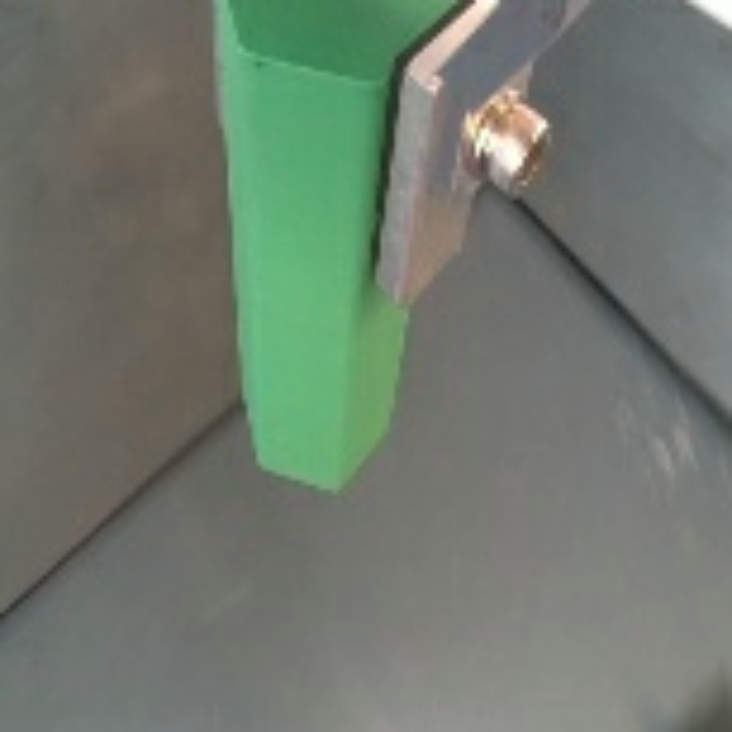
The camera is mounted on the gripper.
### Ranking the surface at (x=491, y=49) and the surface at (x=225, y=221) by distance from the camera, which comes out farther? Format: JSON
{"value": "surface at (x=225, y=221)"}

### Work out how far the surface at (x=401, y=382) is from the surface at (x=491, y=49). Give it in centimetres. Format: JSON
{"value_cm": 34.9}

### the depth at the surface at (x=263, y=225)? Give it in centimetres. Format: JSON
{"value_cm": 14.4}

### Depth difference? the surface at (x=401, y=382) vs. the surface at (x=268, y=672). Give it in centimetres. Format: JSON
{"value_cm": 7.7}

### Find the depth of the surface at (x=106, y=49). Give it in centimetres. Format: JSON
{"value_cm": 36.8}

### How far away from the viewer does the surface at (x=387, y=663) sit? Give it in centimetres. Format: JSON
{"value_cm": 39.3}

